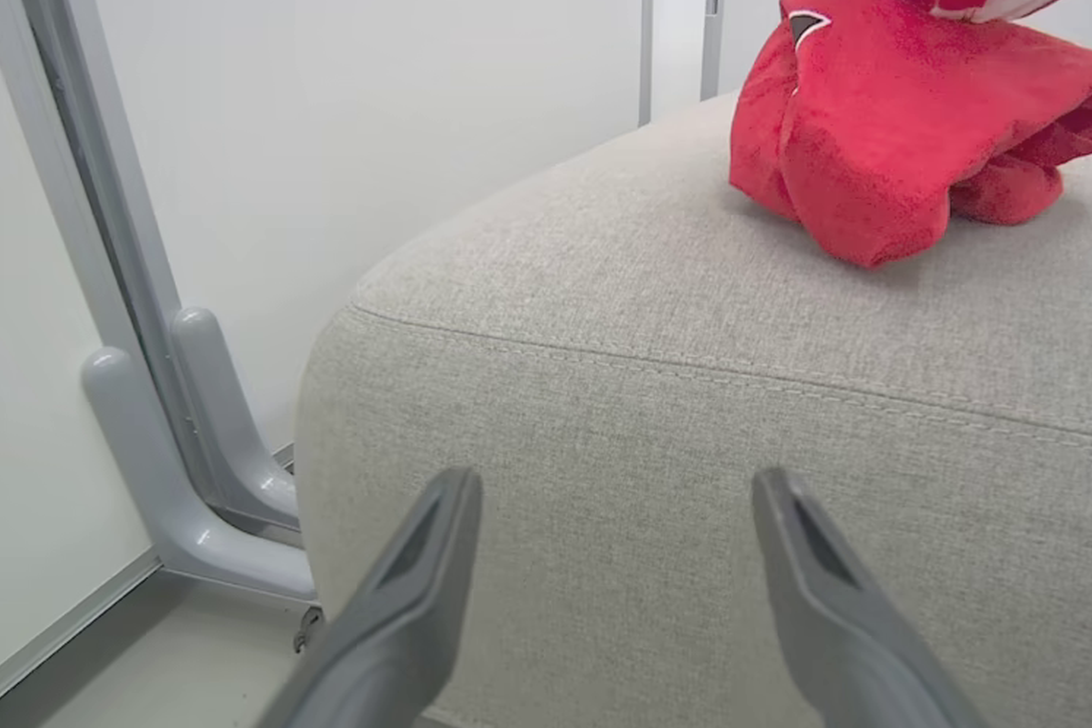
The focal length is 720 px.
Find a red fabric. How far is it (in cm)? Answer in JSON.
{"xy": [920, 114], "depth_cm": 26.7}
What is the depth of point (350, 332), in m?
0.328
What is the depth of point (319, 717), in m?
0.067
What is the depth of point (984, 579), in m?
0.233
